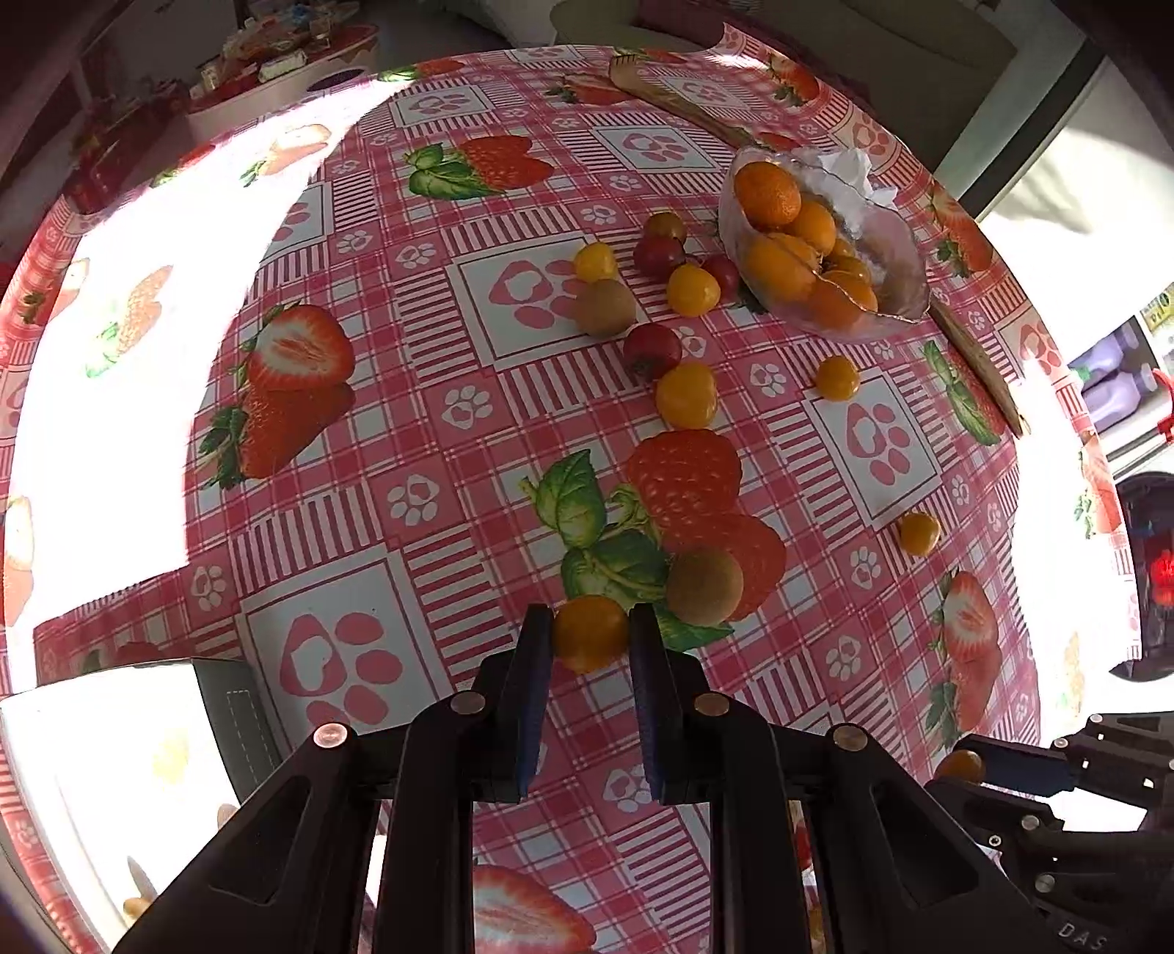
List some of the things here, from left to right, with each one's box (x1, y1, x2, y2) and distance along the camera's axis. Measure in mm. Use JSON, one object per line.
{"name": "red tomato", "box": [622, 323, 682, 380], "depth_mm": 162}
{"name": "red tomato", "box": [633, 236, 685, 280], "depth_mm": 183}
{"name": "orange fruit", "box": [666, 263, 721, 318], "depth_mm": 177}
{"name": "red tomato", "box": [701, 254, 740, 302], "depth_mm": 184}
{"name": "clear plastic bowl", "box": [718, 147, 929, 342], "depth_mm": 198}
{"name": "orange fruit", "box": [734, 161, 802, 231], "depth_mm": 171}
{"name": "orange fruit", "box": [742, 236, 817, 302], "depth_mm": 166}
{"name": "orange fruit", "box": [768, 233, 820, 272], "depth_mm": 175}
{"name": "orange fruit", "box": [784, 197, 837, 255], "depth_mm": 192}
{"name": "orange fruit", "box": [824, 255, 872, 285], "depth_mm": 203}

